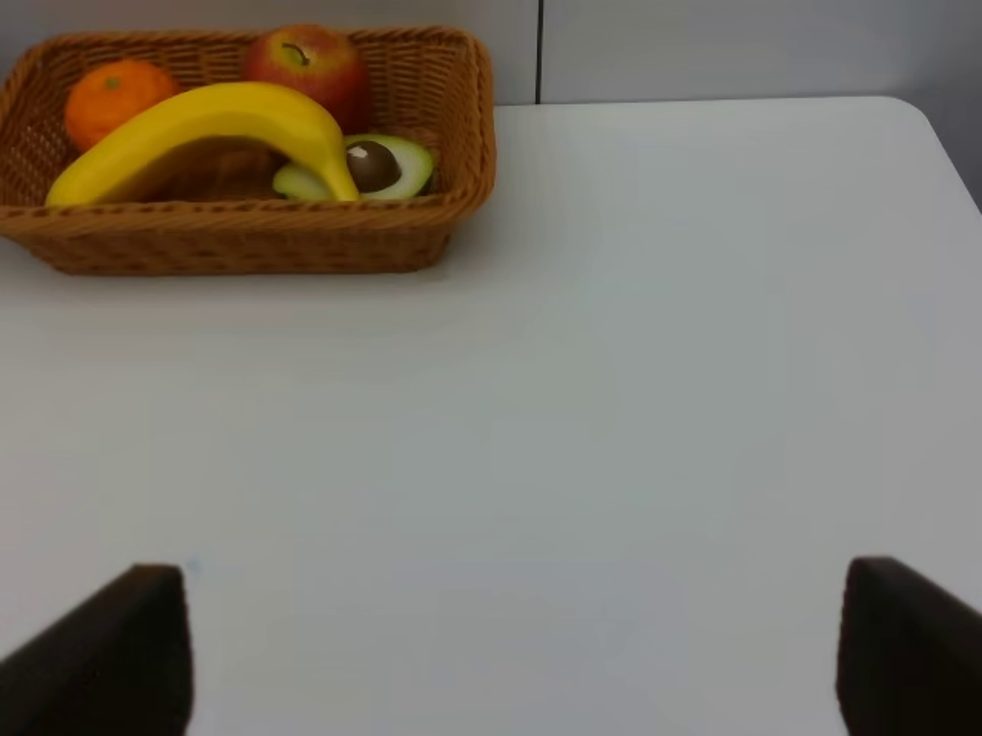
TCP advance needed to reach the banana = 0.40 m
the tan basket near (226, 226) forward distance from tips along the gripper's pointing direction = 0.34 m
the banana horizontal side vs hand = Left
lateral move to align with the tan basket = Left 0.13 m
